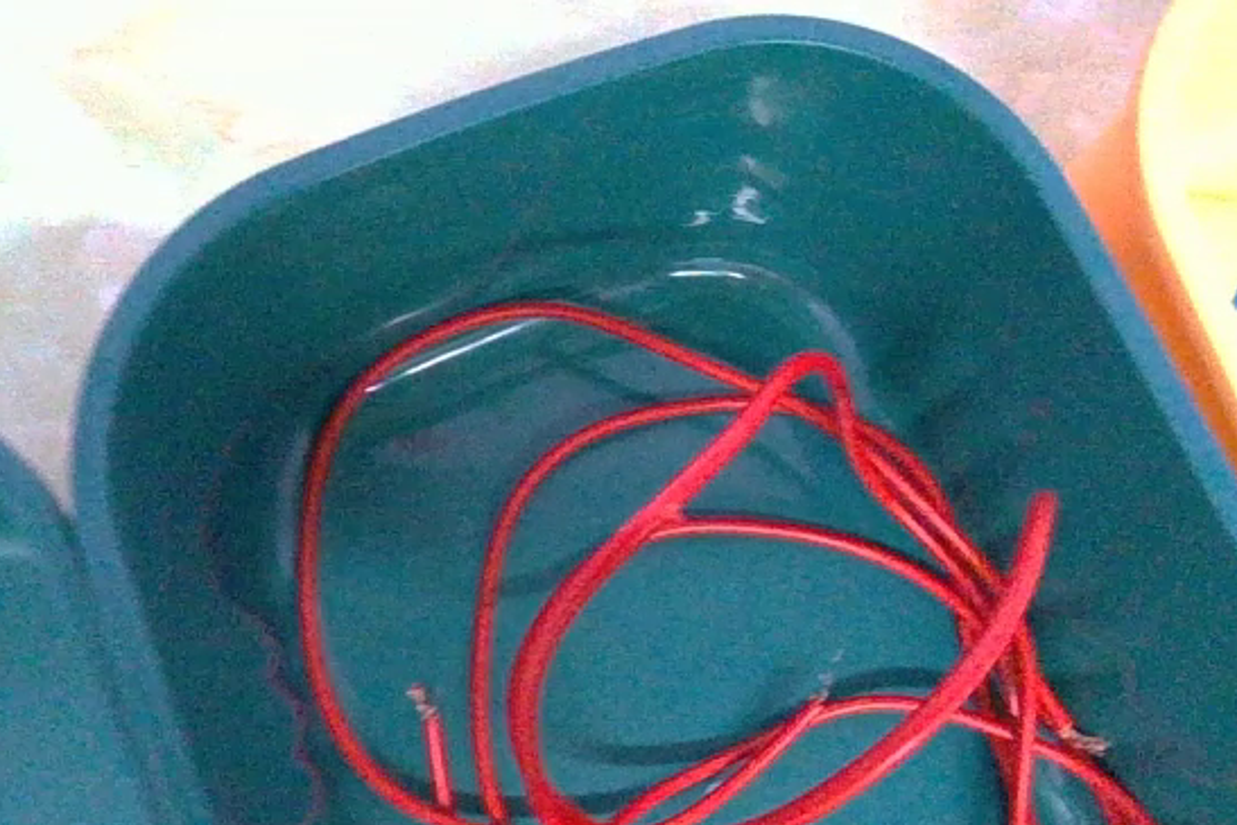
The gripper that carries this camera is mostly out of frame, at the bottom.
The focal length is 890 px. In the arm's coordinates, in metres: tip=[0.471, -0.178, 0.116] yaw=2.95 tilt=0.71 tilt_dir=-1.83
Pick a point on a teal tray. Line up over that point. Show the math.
Teal tray: at (898, 161)
Going straight down, the gripper lands at: (544, 772)
Error right in the image: about 0.061 m
Error up in the image: about 0.111 m
Image right, in the arm's axes = (cos(yaw), sin(yaw)) = (cos(2.95), sin(2.95)) = (-0.982, 0.190)
Image up, in the arm's axes = (-sin(yaw), cos(yaw)) = (-0.190, -0.982)
Move = error right * image right + error up * image up = 0.061 * (-0.982, 0.190) + 0.111 * (-0.190, -0.982) = (-0.081, -0.097) m
New position = tip + move = (0.471, -0.178) + (-0.081, -0.097) = (0.390, -0.275) m
Distance to move = sqrt((-0.081)^2 + (-0.097)^2) = 0.126 m
Lined up before the move (within 0.02 m)? 0.126 >= 0.02, so no
